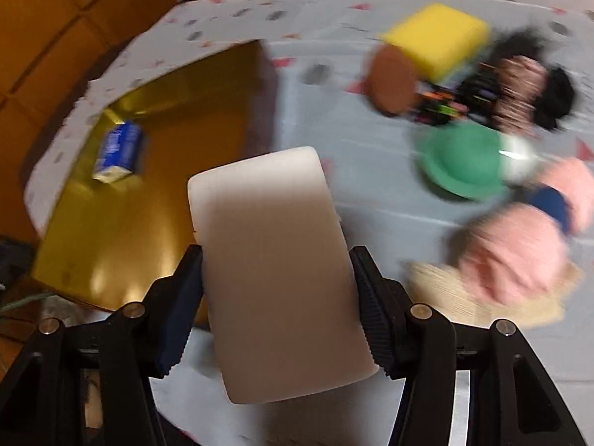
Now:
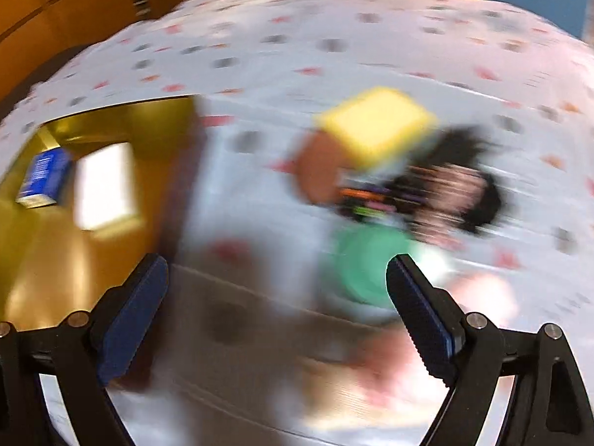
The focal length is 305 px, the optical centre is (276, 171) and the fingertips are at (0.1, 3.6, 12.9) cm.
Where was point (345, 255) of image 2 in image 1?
[435, 152]
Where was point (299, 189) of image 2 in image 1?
[374, 107]
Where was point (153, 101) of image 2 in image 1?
[217, 55]
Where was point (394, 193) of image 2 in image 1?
[469, 91]
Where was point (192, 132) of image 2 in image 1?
[261, 74]
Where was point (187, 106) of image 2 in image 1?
[252, 51]
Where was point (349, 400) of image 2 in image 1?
[461, 301]
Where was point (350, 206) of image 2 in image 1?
[432, 109]
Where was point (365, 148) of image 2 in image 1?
[433, 56]
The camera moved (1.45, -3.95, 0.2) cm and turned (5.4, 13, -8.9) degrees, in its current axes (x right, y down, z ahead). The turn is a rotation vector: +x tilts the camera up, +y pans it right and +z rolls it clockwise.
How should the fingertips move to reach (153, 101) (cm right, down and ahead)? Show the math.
Match in image 1: (217, 55)
Lens distortion: too large to triangulate
Estimated depth ~ 30.5 cm
Right of the camera ~ -13.3 cm
Down from the camera ~ -7.6 cm
Offset = (right, down, depth) - fingertips = (-13.3, -7.6, 30.5) - (0.1, 3.6, 12.9) = (-13.4, -11.2, 17.6) cm
Between the fingers? no
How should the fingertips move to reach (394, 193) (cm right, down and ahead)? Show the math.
Match in image 1: (469, 91)
Lens distortion: too large to triangulate
Estimated depth ~ 22.5 cm
Right of the camera ~ 9.2 cm
Down from the camera ~ 1.7 cm
Offset = (right, down, depth) - fingertips = (9.2, 1.7, 22.5) - (0.1, 3.6, 12.9) = (9.1, -1.9, 9.6) cm
Between the fingers? no
